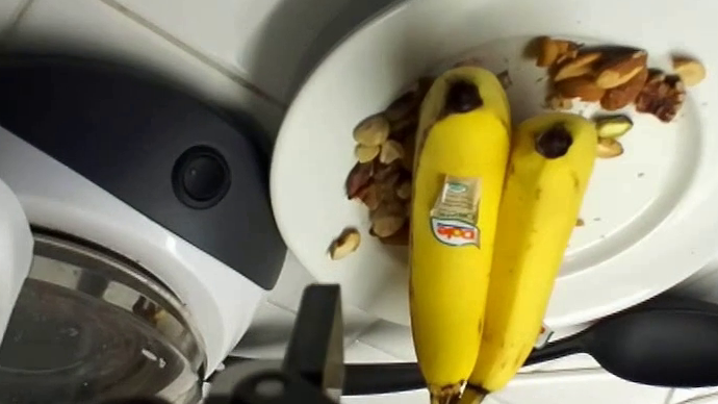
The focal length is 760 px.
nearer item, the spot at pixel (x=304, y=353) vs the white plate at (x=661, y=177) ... the spot at pixel (x=304, y=353)
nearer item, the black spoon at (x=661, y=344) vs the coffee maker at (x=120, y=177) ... the coffee maker
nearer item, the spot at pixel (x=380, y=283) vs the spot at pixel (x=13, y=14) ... the spot at pixel (x=13, y=14)
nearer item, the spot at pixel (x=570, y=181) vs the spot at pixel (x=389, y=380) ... the spot at pixel (x=570, y=181)
